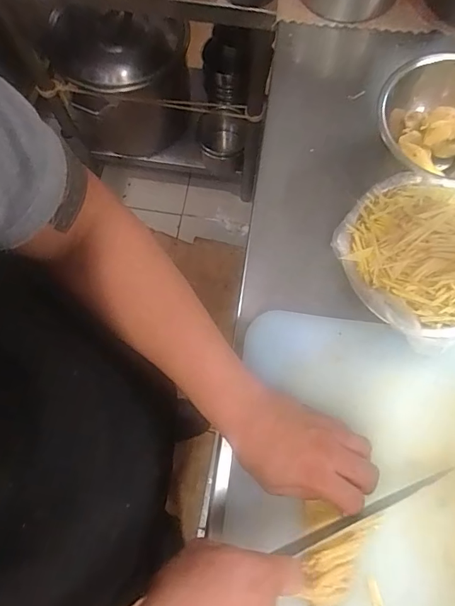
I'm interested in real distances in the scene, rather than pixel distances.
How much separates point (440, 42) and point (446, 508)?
594mm

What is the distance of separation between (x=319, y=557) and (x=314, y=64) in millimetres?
651

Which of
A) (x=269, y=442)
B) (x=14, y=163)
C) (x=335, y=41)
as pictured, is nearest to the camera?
(x=14, y=163)

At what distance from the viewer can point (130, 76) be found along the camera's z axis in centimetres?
108.2

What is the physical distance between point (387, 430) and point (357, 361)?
7.4 centimetres

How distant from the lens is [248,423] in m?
0.40

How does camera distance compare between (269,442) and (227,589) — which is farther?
(269,442)

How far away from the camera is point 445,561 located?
16.66 inches

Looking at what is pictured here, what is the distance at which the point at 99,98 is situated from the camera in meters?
1.07

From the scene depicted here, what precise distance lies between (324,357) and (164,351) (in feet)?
0.61

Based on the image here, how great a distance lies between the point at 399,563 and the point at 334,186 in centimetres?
45.4

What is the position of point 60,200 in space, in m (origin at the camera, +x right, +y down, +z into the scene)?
(-0.111, -0.069, 0.289)

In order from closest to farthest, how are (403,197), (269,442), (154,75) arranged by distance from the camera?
(269,442) → (403,197) → (154,75)

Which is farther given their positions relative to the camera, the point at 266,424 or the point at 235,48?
the point at 235,48

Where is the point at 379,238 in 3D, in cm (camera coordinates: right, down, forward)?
(15.4, -6.6, 44.6)

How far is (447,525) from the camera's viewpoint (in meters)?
0.42

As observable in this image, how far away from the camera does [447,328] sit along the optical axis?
17.06 inches

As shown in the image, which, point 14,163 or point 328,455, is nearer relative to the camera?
point 14,163

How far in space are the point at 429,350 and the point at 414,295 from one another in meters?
0.06

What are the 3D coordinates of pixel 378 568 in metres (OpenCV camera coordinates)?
(0.137, 0.240, 0.419)

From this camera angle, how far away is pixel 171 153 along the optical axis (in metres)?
1.32

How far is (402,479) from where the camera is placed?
1.463 ft

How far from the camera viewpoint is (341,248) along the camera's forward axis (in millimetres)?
450
